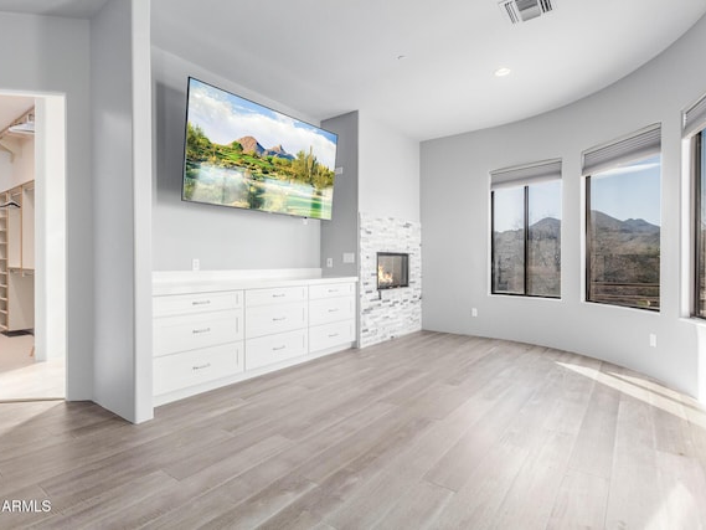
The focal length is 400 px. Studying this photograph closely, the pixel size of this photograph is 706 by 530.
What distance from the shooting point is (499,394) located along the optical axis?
3194 mm

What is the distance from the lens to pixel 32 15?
2.98 metres

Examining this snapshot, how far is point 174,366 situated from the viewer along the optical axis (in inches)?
119

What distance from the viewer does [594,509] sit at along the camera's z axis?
1.70 meters

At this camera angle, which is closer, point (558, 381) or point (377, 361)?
point (558, 381)

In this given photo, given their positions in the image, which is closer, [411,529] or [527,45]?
[411,529]

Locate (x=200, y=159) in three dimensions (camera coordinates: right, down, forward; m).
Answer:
(-1.30, -0.90, 3.42)

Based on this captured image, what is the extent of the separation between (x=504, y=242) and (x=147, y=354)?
4510 millimetres

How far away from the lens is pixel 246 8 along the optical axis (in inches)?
114

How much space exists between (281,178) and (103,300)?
6.62ft

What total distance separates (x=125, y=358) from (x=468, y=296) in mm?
4286

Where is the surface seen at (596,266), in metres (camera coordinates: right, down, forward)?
(2.81, 0.01, 4.54)

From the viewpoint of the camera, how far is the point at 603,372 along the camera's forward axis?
12.4 ft

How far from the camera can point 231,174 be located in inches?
145

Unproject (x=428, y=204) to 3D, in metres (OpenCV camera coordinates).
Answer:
(1.14, -0.92, 5.97)

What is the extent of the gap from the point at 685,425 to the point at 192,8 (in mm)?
4475

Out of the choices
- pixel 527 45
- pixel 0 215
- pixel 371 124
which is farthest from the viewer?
pixel 0 215

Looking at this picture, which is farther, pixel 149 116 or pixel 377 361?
pixel 377 361

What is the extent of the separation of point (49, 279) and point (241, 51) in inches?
124

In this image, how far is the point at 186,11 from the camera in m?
2.97

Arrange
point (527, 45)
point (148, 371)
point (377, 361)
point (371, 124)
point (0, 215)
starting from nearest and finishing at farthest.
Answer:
1. point (148, 371)
2. point (527, 45)
3. point (377, 361)
4. point (371, 124)
5. point (0, 215)

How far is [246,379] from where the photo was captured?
3.62 meters

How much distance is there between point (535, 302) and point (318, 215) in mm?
2936
